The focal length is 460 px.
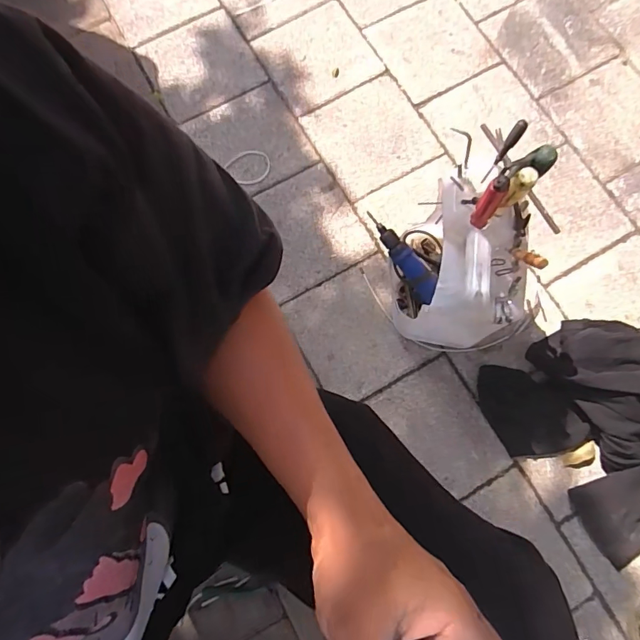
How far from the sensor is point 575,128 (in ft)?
3.194

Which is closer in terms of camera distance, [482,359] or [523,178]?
[523,178]

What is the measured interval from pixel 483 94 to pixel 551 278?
452 millimetres

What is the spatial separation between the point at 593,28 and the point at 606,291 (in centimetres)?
64.0

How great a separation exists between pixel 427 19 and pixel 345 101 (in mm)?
292

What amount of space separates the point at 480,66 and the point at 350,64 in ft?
0.995

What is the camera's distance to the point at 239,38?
108.7 cm

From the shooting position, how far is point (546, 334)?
0.872 m

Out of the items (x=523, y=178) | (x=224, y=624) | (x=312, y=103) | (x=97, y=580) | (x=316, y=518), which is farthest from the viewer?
(x=312, y=103)

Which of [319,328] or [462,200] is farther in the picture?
[319,328]

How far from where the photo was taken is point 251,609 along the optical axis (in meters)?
0.821

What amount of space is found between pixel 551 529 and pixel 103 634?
0.798 m

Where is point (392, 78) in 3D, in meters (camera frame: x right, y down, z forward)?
(0.171, -0.558, 1.028)

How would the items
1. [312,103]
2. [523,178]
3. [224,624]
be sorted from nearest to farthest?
[523,178]
[224,624]
[312,103]

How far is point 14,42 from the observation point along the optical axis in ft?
0.565

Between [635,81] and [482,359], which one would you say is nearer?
[482,359]

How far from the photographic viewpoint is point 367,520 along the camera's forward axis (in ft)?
0.913

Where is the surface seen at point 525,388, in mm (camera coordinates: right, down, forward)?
(393, 130, 842)

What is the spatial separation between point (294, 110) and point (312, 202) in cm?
22.9

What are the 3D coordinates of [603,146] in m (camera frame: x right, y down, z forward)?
(0.630, -0.384, 0.957)

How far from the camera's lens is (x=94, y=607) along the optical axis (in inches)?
9.51

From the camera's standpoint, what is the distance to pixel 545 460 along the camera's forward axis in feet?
2.737

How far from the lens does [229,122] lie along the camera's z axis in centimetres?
105.7
